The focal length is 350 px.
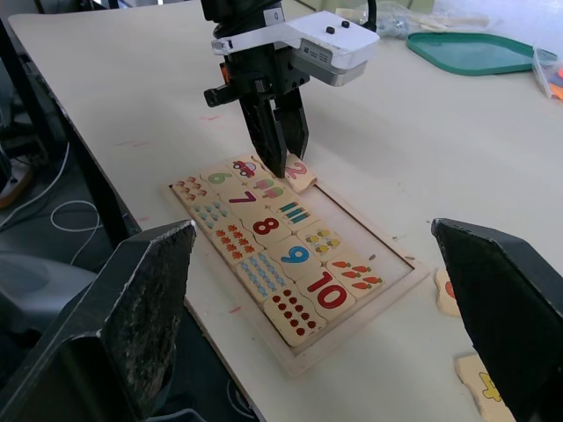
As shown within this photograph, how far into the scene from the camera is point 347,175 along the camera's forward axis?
330mm

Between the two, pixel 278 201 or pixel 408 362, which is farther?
pixel 278 201

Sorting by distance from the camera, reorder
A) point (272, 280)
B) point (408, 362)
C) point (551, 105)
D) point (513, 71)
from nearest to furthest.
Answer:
point (408, 362), point (272, 280), point (551, 105), point (513, 71)

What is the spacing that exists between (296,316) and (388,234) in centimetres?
10.9

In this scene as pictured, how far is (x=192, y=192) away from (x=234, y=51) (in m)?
0.120

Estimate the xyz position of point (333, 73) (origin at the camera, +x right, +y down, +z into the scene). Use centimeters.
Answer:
(3.2, -8.5, 21.0)

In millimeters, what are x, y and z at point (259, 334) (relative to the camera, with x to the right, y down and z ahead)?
(-13, 75, 208)

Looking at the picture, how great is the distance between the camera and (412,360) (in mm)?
202

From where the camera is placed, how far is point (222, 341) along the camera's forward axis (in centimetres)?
20.4

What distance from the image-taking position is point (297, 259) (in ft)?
0.812

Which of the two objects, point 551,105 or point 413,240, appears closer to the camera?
point 413,240

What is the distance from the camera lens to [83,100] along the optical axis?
409mm

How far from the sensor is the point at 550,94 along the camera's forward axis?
19.40 inches

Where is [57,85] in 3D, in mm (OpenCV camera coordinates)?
(-287, -161, 436)

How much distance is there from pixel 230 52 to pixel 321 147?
154mm

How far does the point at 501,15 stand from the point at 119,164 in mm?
836

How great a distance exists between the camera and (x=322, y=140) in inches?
14.67

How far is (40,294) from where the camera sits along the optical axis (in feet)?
1.206

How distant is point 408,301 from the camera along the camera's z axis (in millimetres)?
231

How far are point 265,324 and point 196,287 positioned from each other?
54 millimetres

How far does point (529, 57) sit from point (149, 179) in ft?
2.271

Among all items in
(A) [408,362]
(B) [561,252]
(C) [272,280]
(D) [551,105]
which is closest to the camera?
(A) [408,362]

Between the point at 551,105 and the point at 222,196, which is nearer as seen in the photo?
the point at 222,196
